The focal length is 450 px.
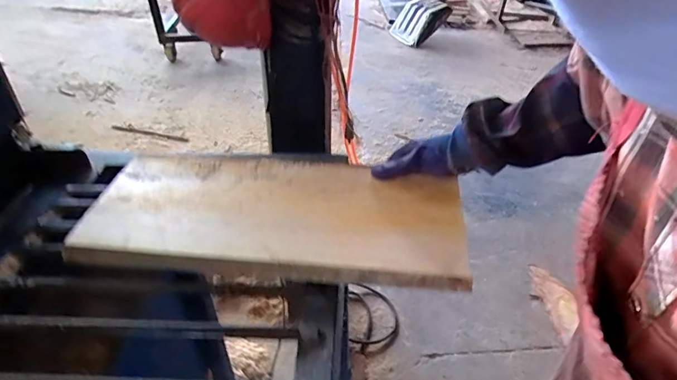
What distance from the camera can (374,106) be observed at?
9.465ft

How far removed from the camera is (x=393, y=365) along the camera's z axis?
1372 millimetres

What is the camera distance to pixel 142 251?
1.756ft

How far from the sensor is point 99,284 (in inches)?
20.80

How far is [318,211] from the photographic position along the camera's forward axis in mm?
579

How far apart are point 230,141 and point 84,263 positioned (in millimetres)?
2142

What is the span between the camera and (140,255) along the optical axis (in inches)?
20.87

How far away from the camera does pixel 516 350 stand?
141.0 centimetres

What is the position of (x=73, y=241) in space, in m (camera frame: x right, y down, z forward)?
(-0.330, 0.064, 0.557)

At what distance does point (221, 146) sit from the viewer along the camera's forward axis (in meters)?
2.553

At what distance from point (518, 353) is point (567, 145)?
1106 mm

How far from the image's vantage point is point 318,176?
0.640 m

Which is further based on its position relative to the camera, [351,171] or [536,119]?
[351,171]

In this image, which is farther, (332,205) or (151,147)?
(151,147)

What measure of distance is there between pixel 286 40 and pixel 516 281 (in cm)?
121.9

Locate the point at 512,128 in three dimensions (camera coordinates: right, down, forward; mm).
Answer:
(197, -70, 505)

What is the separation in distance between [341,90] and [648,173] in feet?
2.626

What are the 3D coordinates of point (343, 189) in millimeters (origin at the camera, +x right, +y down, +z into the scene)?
(7, 0, 613)

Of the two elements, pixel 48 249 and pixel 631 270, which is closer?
pixel 631 270

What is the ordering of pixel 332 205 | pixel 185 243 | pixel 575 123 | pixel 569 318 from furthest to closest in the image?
pixel 569 318 → pixel 332 205 → pixel 185 243 → pixel 575 123

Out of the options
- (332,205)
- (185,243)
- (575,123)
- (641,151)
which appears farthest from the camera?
(332,205)

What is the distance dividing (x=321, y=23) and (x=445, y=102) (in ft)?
6.961

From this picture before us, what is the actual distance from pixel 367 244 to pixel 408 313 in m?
1.083
